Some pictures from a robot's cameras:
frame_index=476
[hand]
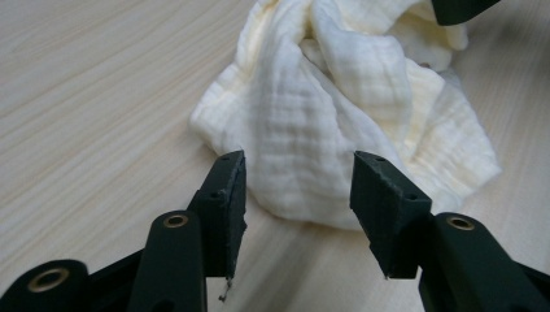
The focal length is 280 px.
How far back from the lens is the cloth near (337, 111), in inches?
About 4.9 inches

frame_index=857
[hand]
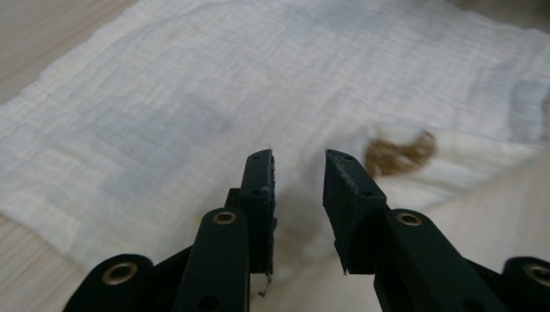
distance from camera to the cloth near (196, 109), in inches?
About 6.8 inches

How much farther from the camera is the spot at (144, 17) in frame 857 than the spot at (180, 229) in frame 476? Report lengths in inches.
5.8 inches

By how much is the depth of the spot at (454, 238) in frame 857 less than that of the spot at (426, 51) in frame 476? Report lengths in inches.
1.3 inches

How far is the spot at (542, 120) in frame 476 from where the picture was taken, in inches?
About 6.5 inches

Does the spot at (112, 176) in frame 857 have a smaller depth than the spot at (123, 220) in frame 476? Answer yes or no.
No

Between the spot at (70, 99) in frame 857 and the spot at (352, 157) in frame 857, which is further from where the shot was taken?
The spot at (70, 99) in frame 857

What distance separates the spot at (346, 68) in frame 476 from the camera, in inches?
About 4.9 inches

